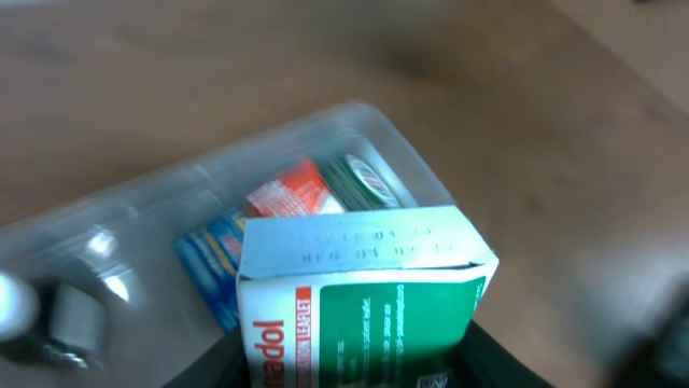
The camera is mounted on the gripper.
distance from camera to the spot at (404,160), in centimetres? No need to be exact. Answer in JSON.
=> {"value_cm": 32}
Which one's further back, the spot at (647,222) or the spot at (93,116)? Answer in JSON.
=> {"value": "spot at (647,222)"}
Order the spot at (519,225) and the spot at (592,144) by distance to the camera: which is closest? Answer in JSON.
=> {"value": "spot at (519,225)"}
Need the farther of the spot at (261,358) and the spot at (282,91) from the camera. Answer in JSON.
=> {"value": "spot at (282,91)"}
